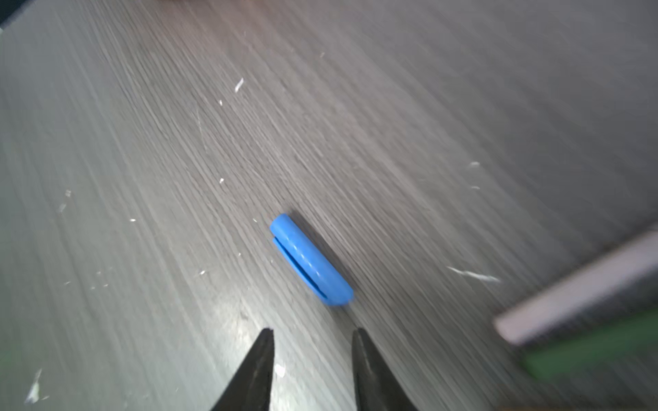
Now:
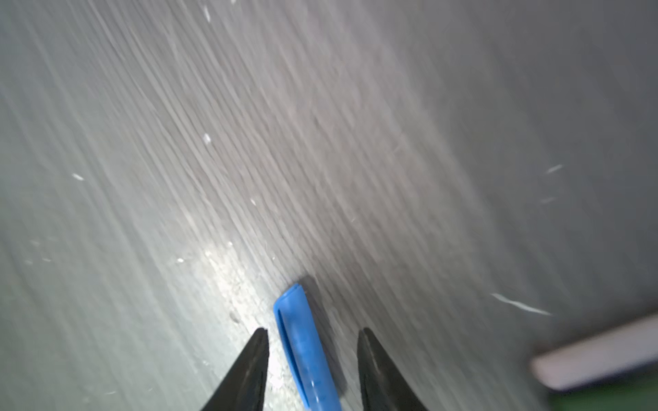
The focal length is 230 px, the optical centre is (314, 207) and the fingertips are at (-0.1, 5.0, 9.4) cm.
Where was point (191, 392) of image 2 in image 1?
[210, 387]
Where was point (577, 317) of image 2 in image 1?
[522, 278]
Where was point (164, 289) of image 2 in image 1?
[190, 298]
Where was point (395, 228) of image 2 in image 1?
[362, 225]
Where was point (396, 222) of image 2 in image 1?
[362, 220]
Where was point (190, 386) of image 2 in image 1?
[209, 382]
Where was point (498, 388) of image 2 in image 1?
[471, 352]
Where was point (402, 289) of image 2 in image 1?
[374, 273]
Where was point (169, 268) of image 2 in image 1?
[194, 279]
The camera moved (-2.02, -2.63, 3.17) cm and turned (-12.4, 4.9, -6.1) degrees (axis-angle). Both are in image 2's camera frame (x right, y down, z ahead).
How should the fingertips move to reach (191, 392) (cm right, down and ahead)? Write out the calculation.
In image 1: (210, 387)
Lens distortion: small
With the camera's turn undone = (210, 387) rotated by (12.4, -4.9, 6.1) degrees = (186, 312)
Parallax in y = 312 - 392 = -80 px
Pixels from centre = 312 - 207 = 105 px
Depth = (focal length * move down - pixels from centre * move ahead) / parallax = (230 * (-2.63) - 105 * 3.17) / (-80) = (-604.9 - 332.85) / (-80) = -937.75 / (-80) = 11.7 cm
Right of the camera ~ -6.2 cm
Down from the camera ~ 8.8 cm
Offset = (right, down, depth) - fingertips = (-6.2, 8.8, 11.7) - (-0.1, 5.0, 9.4) = (-6.1, 3.8, 2.3) cm
Would closing now pinch that exact spot? no
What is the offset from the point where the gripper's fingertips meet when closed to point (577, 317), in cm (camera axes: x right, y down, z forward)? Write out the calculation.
In image 1: (522, 278)
Lens distortion: small
With the camera's turn undone = (522, 278) rotated by (12.4, -4.9, 6.1) degrees = (475, 241)
Parallax in x = 475 - 577 = -102 px
Pixels from centre = 475 - 314 = 161 px
Depth = (focal length * move right - pixels from centre * move ahead) / parallax = (230 * (-2.02) - 161 * 3.17) / (-102) = (-464.6 - 510.37) / (-102) = -974.97 / (-102) = 9.6 cm
Right of the camera ~ 10.9 cm
Down from the camera ~ 4.2 cm
Offset = (right, down, depth) - fingertips = (10.9, 4.2, 9.6) - (-0.1, 5.0, 9.4) = (11.0, -0.8, 0.2) cm
Would closing now pinch that exact spot? no
